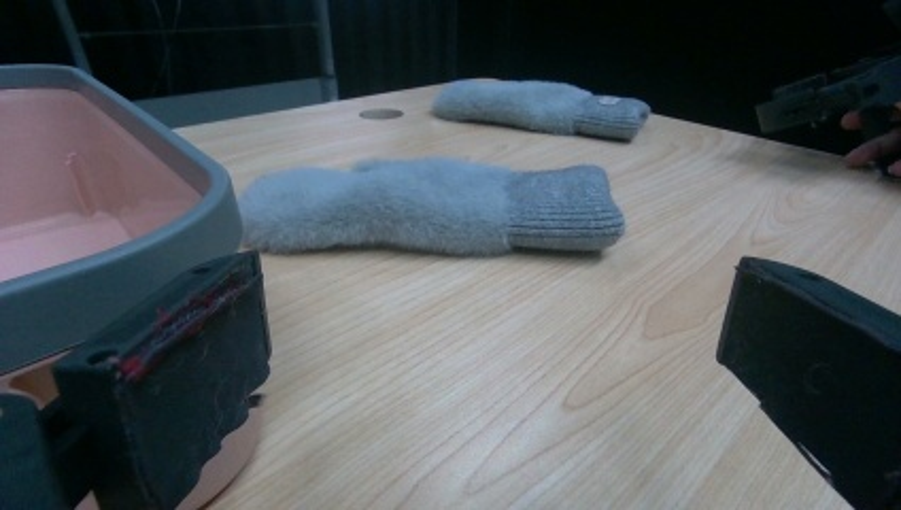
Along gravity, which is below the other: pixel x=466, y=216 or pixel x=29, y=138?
pixel x=466, y=216
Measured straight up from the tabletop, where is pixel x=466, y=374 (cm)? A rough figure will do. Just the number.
0
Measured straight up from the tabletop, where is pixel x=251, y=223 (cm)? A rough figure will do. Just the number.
2
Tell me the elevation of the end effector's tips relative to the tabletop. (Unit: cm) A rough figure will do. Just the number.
7
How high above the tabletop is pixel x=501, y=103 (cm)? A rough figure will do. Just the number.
2
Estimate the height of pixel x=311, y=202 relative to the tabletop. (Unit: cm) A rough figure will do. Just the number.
3
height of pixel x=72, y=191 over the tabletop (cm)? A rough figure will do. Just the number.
2
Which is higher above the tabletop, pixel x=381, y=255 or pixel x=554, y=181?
pixel x=554, y=181
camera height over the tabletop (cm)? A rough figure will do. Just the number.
14
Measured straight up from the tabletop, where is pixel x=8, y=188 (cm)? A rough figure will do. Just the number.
3
